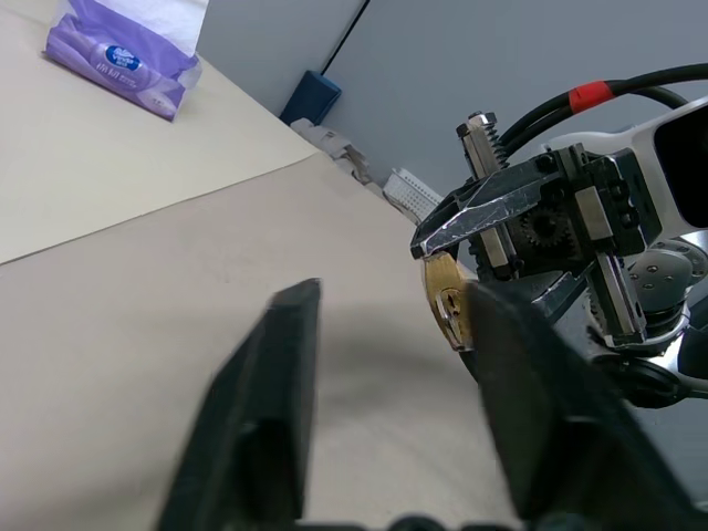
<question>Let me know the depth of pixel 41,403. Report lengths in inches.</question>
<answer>6.8 inches.</answer>
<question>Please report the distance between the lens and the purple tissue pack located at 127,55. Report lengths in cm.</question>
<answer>38.8 centimetres.</answer>
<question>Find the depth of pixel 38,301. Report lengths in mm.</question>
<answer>204 millimetres.</answer>
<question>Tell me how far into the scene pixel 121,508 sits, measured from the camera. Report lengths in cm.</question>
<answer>16.2 centimetres.</answer>
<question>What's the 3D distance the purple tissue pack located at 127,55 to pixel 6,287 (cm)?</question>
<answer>27.8 centimetres.</answer>
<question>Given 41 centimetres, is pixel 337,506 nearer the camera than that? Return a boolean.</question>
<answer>True</answer>
